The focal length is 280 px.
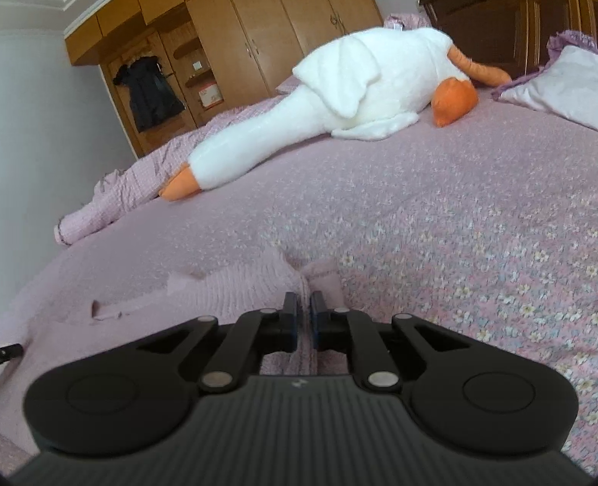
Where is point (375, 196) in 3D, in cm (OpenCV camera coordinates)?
(8.7, -5.3, 31.0)

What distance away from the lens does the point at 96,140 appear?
251.2 centimetres

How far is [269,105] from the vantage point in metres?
0.829

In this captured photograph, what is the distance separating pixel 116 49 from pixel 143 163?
3.154 metres

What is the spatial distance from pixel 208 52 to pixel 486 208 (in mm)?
2744

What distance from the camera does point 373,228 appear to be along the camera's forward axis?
0.842 feet

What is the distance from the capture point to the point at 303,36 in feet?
6.708

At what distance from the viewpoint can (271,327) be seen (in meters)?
0.097

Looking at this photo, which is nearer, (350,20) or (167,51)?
(350,20)

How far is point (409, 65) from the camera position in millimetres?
547

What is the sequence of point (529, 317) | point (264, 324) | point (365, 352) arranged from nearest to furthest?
point (365, 352), point (264, 324), point (529, 317)

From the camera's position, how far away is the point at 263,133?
2.023 ft

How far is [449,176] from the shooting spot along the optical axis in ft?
0.938

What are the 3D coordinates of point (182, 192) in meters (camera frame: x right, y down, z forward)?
(-0.273, -0.117, 0.620)

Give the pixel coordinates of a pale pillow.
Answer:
(556, 81)

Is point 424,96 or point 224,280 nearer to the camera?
point 224,280

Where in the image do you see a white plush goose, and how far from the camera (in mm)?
(335,93), 565 mm

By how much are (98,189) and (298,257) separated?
1394mm

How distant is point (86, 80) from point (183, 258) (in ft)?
12.292
